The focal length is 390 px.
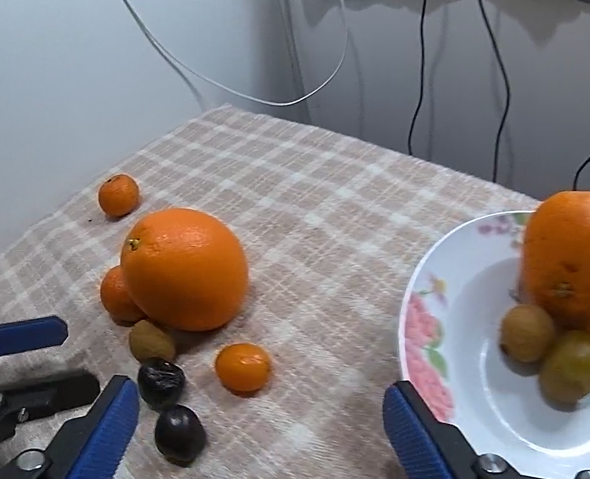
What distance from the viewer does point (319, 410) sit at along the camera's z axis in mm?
170

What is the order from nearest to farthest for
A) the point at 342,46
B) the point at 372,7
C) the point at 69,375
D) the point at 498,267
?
the point at 69,375 → the point at 498,267 → the point at 372,7 → the point at 342,46

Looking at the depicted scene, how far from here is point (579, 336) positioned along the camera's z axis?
5.50 inches

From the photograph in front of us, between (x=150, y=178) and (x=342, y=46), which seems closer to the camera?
(x=150, y=178)

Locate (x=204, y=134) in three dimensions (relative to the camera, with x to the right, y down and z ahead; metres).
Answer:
(-0.100, -0.121, 0.417)

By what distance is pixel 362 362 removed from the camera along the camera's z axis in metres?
0.187

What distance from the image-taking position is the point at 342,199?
0.936 feet

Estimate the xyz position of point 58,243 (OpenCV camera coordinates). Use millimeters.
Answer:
(-214, -2, 303)

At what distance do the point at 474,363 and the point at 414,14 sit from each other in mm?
407

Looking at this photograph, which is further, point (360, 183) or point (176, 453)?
point (360, 183)

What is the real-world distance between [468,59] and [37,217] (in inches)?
20.44

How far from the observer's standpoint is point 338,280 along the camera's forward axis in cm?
23.0

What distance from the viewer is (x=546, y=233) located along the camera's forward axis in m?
0.155

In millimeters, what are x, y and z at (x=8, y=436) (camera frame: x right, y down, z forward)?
(-111, 74, 104)

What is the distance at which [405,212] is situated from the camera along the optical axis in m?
0.268

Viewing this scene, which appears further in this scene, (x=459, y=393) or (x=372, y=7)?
(x=372, y=7)

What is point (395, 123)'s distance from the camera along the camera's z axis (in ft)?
1.711

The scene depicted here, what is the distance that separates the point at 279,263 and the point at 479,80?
0.345 meters

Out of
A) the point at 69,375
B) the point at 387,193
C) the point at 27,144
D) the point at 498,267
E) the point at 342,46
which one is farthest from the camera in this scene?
the point at 342,46

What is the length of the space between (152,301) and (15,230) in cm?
27.6

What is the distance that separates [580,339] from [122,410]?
0.188m

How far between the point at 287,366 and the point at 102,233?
21.6 cm

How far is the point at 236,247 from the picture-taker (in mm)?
204
